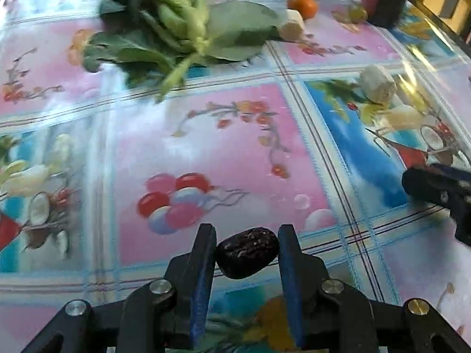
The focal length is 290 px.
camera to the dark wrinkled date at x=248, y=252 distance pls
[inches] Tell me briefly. The range from the camera to the dark wrinkled date at x=248, y=252 is 4.1in.
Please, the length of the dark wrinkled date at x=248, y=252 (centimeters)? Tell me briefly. The maximum extent of the dark wrinkled date at x=248, y=252 is roughly 2.6cm.
